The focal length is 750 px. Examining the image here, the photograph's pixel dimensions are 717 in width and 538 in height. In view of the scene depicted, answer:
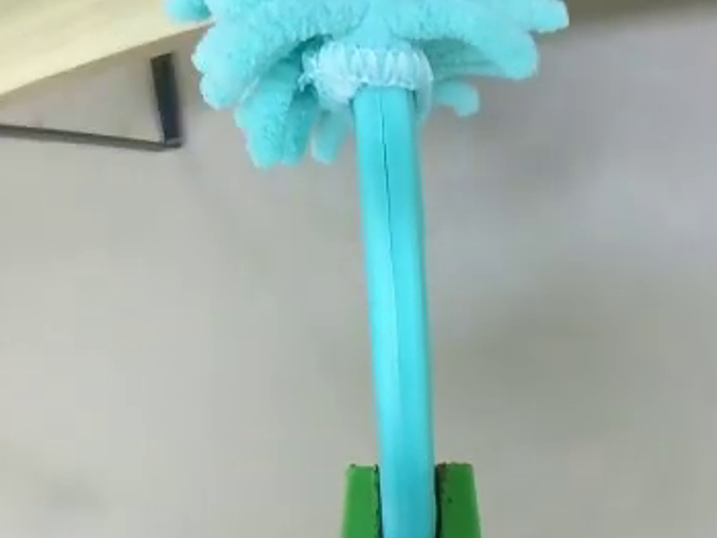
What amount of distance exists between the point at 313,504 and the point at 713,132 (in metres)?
0.26

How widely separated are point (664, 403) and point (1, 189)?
0.39 metres

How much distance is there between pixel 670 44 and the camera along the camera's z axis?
29.4cm

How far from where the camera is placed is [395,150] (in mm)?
124

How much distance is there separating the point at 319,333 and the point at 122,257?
0.12 metres

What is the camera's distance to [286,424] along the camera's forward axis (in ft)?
1.23

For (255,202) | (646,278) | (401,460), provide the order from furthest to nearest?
1. (255,202)
2. (646,278)
3. (401,460)

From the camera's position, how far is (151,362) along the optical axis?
1.313 feet

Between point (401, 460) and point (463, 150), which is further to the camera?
point (463, 150)

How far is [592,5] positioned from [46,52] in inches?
8.80

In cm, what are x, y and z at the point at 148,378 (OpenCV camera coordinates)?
(-11.6, 6.0, 40.2)

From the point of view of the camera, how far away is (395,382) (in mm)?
122

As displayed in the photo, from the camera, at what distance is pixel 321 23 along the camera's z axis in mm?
123

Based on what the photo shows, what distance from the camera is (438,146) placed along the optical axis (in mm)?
334

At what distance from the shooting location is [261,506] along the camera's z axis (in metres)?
0.39

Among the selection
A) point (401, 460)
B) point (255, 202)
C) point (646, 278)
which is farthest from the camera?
point (255, 202)

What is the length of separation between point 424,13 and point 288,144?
3.8 centimetres

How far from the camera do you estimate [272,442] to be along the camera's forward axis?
37.9 centimetres

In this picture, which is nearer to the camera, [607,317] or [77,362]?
[607,317]

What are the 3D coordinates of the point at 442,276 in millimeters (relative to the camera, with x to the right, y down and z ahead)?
(38, 3, 339)

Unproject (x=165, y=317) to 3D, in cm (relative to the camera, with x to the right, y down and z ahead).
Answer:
(-10.4, 2.6, 39.4)

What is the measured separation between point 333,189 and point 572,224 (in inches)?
4.42

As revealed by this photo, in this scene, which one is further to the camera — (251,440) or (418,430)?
(251,440)
